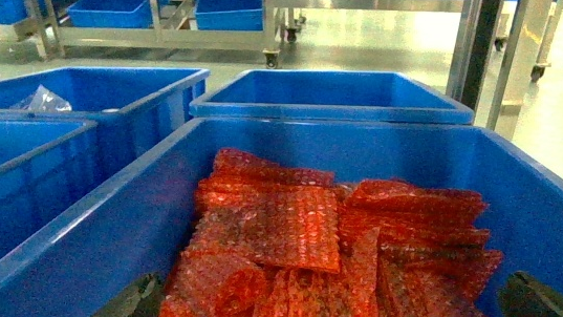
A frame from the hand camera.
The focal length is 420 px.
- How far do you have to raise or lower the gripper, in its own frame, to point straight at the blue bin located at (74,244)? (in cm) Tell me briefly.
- Go 8.1 cm down.
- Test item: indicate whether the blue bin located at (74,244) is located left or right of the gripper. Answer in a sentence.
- To reach the blue bin located at (74,244), the hand has to go left.
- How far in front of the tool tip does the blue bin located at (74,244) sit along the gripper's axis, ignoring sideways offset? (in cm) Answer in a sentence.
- In the pointing direction, the distance still to close between the jaws and the blue bin located at (74,244) is 12.0 cm.
